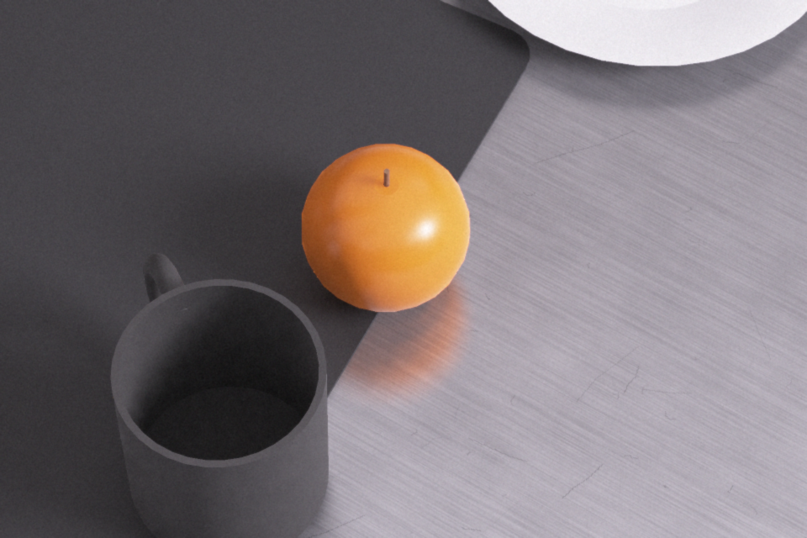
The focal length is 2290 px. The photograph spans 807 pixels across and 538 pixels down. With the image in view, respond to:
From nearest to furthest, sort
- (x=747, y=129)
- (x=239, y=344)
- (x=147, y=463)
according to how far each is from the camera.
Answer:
(x=147, y=463), (x=239, y=344), (x=747, y=129)

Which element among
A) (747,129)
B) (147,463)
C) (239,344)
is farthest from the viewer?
(747,129)

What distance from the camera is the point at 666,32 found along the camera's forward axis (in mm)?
1075

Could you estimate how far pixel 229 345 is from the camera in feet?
3.112

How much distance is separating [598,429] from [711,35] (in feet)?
0.688

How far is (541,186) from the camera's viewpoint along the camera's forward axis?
104.4 centimetres

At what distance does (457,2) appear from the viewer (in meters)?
1.099

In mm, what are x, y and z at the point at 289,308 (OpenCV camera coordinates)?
(-45, 15, 903)

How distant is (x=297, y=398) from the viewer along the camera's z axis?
96.3cm

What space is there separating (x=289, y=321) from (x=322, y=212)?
2.76 inches

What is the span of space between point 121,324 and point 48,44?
15.9cm

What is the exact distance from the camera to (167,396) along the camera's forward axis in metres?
0.965

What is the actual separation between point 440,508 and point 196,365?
11.8 cm

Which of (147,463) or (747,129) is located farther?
(747,129)

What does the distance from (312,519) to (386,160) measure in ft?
0.506

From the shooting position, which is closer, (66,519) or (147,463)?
(147,463)

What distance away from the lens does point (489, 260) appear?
1022 mm

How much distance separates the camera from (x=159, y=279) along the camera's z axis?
92.3 centimetres

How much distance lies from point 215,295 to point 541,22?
246 mm

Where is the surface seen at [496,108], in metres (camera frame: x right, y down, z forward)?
(0.043, -0.075, 1.064)

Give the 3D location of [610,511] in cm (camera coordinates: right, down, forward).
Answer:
(8.7, 10.1, 95.8)

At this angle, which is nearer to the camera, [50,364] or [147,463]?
[147,463]

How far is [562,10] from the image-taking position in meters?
1.080
